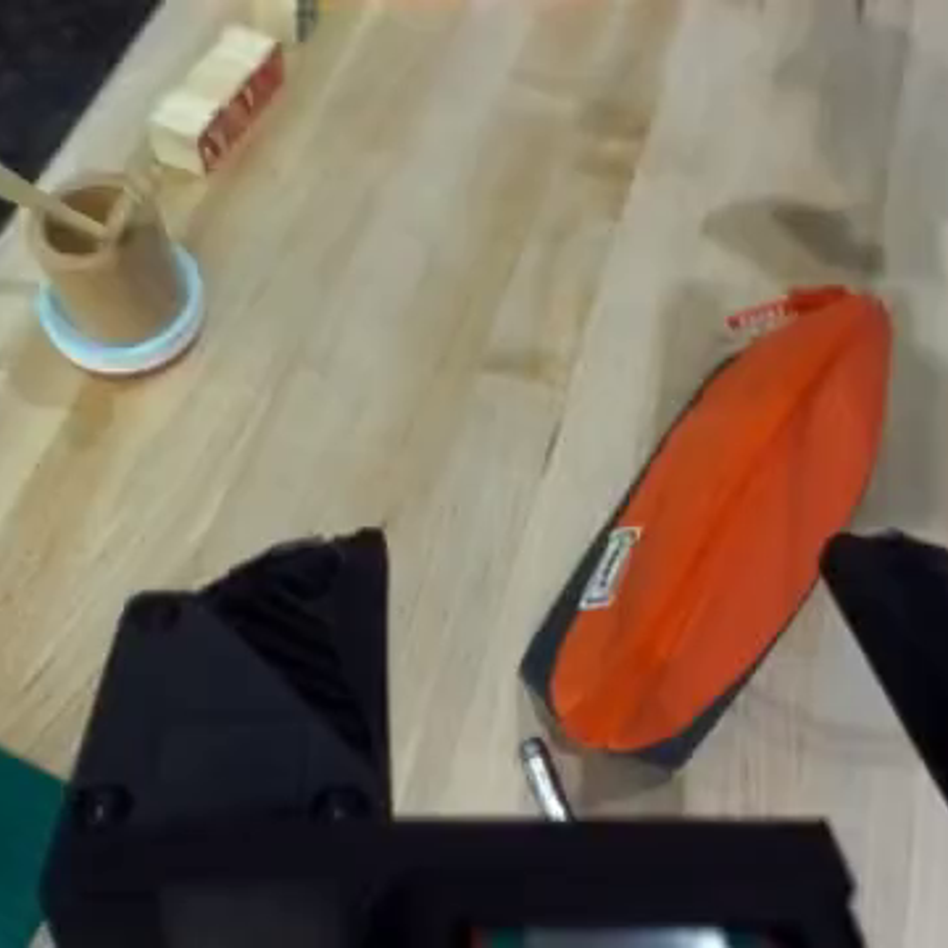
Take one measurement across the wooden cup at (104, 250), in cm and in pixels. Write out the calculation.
Actual size ≈ 7.7 cm
Opposite edges: (70, 182), (148, 337)
Size in pixels = √((148 − 70)² + (337 − 182)²) = 174 px
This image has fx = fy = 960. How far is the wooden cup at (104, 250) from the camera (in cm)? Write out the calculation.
Distance = focal length × actual size ÷ size in pixels = 960 × 7.7 ÷ 174 = 42.5 cm
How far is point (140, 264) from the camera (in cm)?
42.9
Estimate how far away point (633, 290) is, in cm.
50.6
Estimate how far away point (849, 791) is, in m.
0.390
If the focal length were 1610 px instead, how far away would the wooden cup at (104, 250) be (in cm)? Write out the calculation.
Distance = focal length × actual size ÷ size in pixels = 1610 × 7.7 ÷ 174 = 71.2 cm
